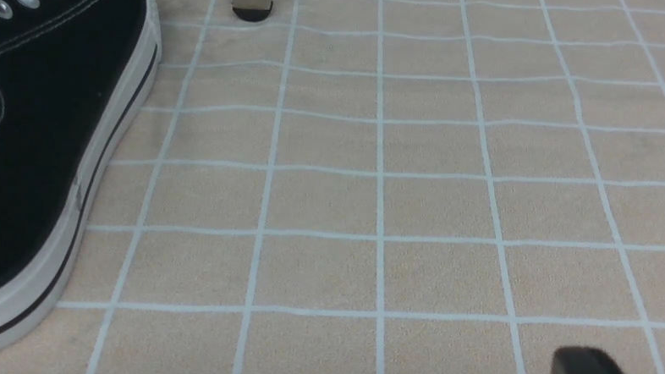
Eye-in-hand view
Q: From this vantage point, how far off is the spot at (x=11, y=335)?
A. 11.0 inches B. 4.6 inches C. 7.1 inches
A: A
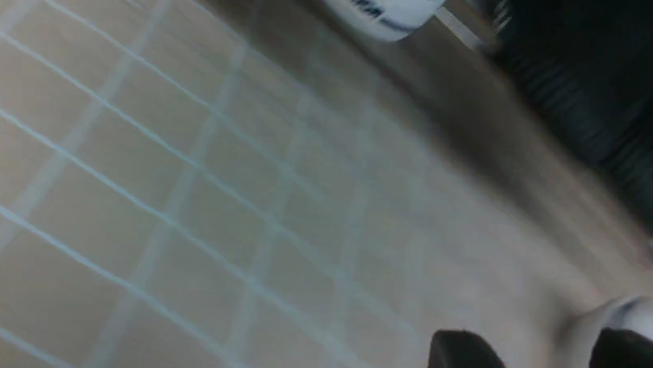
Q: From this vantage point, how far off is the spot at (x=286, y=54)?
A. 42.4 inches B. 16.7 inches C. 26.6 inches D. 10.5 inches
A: B
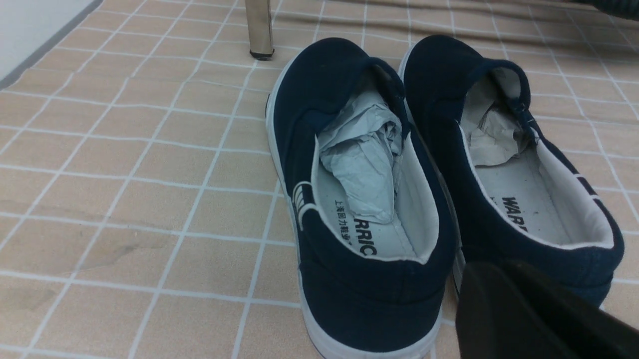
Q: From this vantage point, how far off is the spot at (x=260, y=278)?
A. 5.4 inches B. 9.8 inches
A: B
